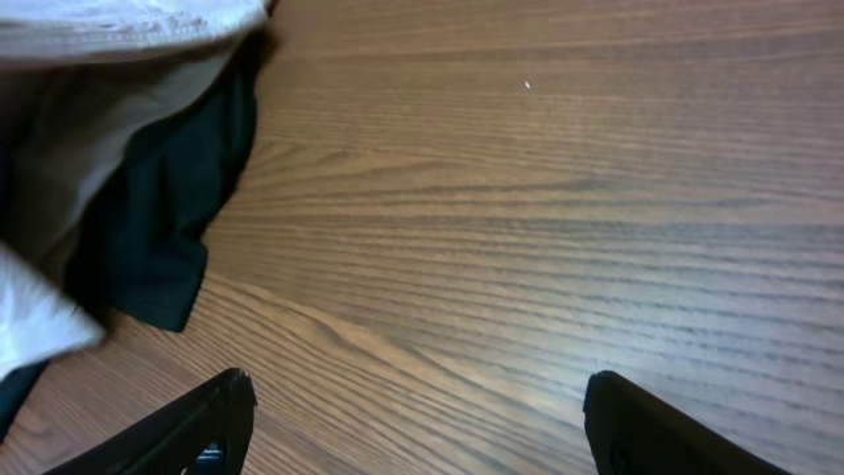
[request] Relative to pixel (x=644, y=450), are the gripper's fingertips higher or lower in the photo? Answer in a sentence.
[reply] In the photo, the gripper's fingertips appear higher than pixel (x=644, y=450).
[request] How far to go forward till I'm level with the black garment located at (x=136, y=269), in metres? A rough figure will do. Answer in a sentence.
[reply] The fingertips would draw level with the black garment located at (x=136, y=269) after a forward move of 0.23 m.
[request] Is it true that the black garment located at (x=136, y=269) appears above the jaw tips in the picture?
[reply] Yes.
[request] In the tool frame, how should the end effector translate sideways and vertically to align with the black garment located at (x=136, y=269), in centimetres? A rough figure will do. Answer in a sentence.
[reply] To line the gripper up with the black garment located at (x=136, y=269) in its own frame, it should move 23 cm to the left and 10 cm down.
